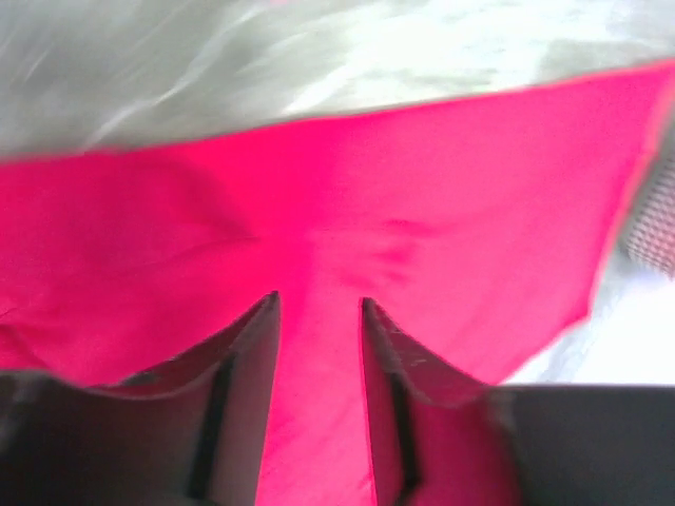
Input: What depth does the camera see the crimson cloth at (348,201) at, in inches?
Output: About 9.7 in from the camera.
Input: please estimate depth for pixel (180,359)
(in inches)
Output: Around 3.5 in.
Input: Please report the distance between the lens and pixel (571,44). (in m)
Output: I'd say 0.335 m.
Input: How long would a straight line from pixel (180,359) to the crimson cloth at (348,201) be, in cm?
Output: Around 17.3 cm.
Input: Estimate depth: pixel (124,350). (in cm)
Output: The depth is 17.7 cm.
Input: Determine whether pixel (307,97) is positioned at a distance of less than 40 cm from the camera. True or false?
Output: True
